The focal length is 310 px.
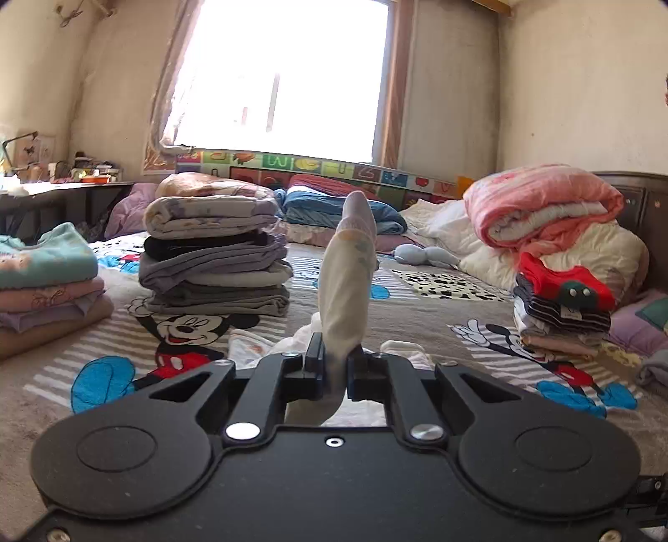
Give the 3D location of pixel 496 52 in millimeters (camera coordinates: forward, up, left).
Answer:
(1648, 1592, -1179)

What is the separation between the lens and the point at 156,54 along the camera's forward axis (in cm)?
137.6

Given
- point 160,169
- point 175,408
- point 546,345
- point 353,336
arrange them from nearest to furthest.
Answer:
point 175,408 < point 353,336 < point 546,345 < point 160,169

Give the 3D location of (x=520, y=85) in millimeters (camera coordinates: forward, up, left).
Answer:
(1509, 1202, -1212)

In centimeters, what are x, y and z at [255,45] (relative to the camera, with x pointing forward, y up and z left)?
(156.1, 142.0, 51.0)

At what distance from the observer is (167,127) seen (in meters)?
1.405

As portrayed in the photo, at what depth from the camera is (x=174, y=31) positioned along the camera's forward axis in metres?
1.265

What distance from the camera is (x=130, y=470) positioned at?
0.135 feet

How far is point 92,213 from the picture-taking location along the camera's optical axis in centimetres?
147.4

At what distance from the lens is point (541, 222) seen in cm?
85.1

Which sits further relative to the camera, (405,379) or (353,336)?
(353,336)

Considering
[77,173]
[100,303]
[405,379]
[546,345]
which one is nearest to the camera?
[405,379]

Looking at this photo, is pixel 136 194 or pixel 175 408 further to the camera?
pixel 136 194

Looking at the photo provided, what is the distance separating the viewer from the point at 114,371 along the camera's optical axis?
0.914 ft

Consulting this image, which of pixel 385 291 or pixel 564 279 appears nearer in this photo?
pixel 564 279

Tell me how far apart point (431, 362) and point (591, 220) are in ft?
2.750

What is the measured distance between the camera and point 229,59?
5.078 feet

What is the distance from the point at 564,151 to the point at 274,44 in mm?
1828

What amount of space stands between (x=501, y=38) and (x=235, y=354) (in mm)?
2587

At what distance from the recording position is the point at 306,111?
1740mm

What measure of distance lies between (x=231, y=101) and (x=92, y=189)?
0.963m

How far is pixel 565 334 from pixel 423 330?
29.5 cm

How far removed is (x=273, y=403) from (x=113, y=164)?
215.5 cm
